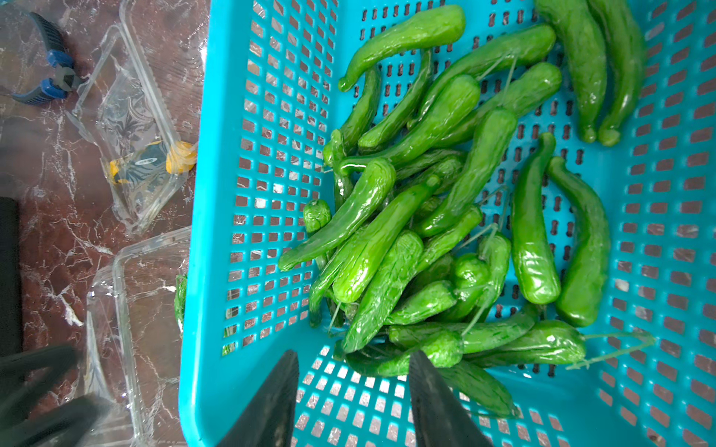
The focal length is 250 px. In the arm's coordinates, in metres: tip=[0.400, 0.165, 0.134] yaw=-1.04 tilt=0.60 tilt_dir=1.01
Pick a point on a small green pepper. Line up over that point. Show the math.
Small green pepper: at (533, 258)
Where the gripper would land: (390, 304)
Offset right in the picture ≈ 0.094 m
Offset up in the picture ≈ 0.032 m
Picture right, in the arm's axes = (cos(yaw), sin(yaw)) = (cos(-1.04), sin(-1.04)) = (0.506, -0.862)
Picture up, in the arm's axes = (-sin(yaw), cos(yaw)) = (0.862, 0.506)
Move = offset right × picture right + offset up × picture up = 0.094 × (0.506, -0.862) + 0.032 × (0.862, 0.506) = (0.075, -0.065) m
Goal = tip + move = (0.400, 0.165) + (0.075, -0.065) = (0.475, 0.100) m
Length of the move = √(0.075² + (-0.065)²) = 0.099 m
Lined up before moving (within 0.02 m)? 0.099 ≥ 0.02, so no
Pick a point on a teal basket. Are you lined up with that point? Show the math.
Teal basket: at (282, 45)
Where the gripper would land: (390, 304)
Offset right in the picture ≈ -0.076 m
Offset up in the picture ≈ 0.176 m
Picture right, in the arm's axes = (cos(yaw), sin(yaw)) = (cos(-1.04), sin(-1.04)) = (0.506, -0.862)
Picture up, in the arm's axes = (-sin(yaw), cos(yaw)) = (0.862, 0.506)
Move = offset right × picture right + offset up × picture up = -0.076 × (0.506, -0.862) + 0.176 × (0.862, 0.506) = (0.113, 0.155) m
Goal = tip + move = (0.400, 0.165) + (0.113, 0.155) = (0.513, 0.320) m
Length of the move = √(0.113² + 0.155²) = 0.192 m
Lined up (within 0.02 m)? 0.192 ≥ 0.02, so no
